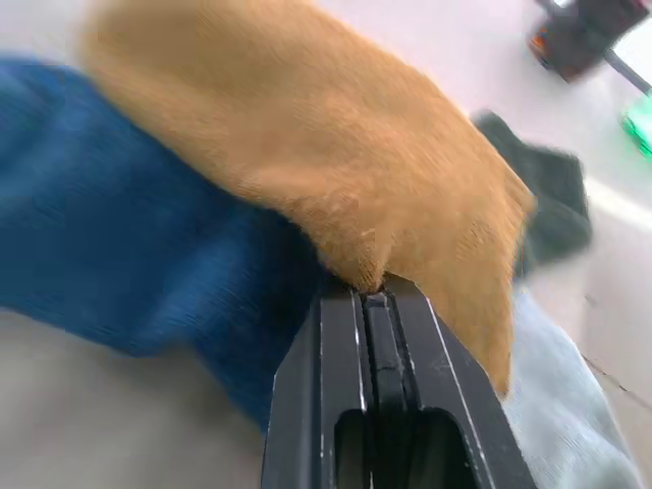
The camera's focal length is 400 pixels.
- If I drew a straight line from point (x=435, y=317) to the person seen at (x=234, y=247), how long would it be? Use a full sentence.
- The camera can't see the person from here.
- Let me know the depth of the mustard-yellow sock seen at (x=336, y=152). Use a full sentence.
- The camera is separated from the mustard-yellow sock seen at (x=336, y=152) by 9.7 centimeters.
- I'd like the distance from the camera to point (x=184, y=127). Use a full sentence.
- The z-distance from the camera to point (x=184, y=127) is 10.8 centimeters.
